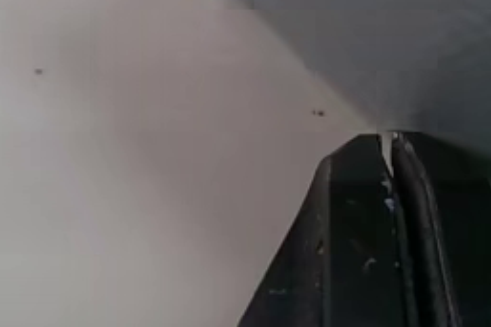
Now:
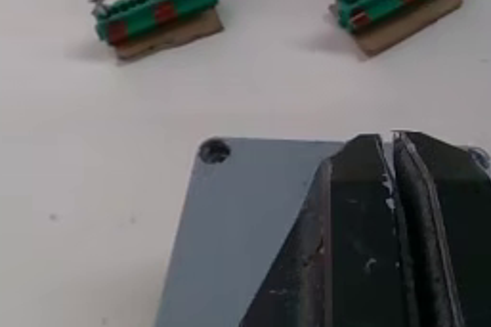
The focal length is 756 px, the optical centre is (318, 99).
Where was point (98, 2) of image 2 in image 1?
out of view
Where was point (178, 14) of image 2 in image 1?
out of view
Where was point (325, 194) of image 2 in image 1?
on the gripper
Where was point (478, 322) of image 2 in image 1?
on the gripper
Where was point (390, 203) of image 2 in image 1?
on the gripper
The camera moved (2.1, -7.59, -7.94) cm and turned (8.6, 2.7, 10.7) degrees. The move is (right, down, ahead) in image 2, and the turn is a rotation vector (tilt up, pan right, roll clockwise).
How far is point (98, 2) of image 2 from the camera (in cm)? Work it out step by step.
Same point in image 1: out of view, so can't triangulate
Estimated depth ≈ 27.0 cm
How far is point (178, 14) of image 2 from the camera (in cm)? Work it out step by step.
Same point in image 1: out of view, so can't triangulate
Estimated depth ≈ 28.2 cm
